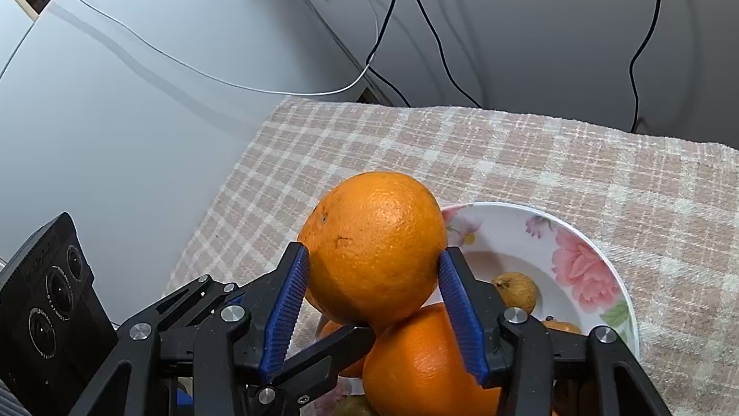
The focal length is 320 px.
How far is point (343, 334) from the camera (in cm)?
10.4
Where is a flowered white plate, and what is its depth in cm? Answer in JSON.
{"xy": [499, 236], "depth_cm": 15.8}
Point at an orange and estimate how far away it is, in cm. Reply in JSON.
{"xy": [374, 236], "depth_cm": 10.6}
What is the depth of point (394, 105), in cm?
61.2
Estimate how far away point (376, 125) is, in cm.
30.7
